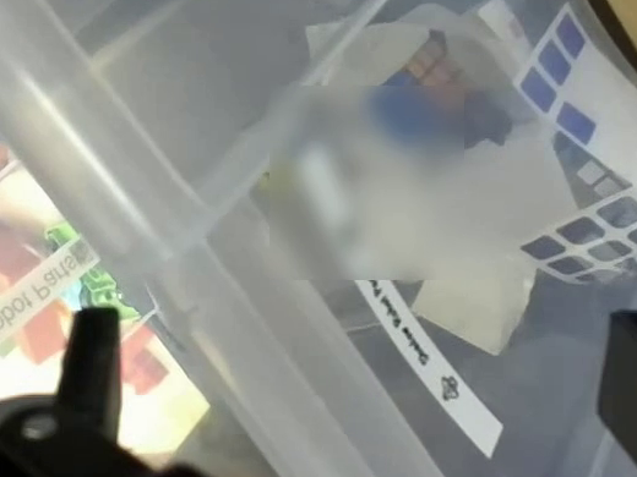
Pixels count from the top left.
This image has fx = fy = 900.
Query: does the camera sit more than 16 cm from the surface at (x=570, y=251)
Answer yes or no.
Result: Yes
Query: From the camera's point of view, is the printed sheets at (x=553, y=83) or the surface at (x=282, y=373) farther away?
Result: printed sheets at (x=553, y=83)
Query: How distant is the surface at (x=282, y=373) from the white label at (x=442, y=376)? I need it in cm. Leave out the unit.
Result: 9.1
